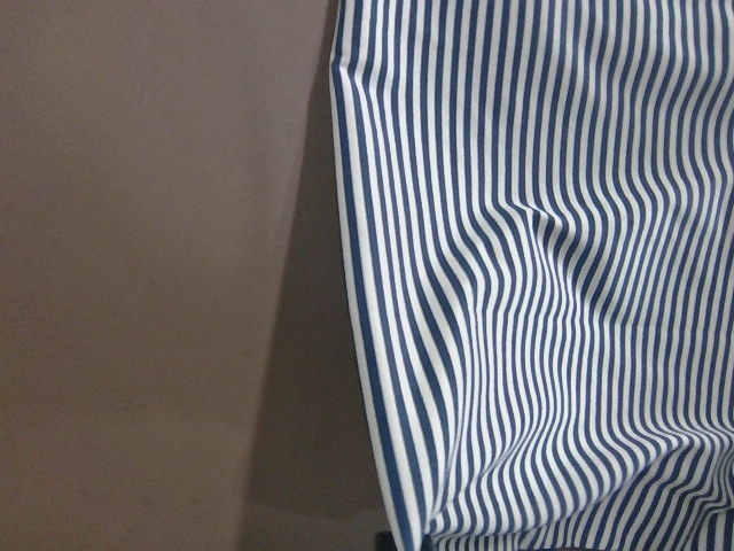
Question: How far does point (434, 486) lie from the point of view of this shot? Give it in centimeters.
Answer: Around 18.2 cm

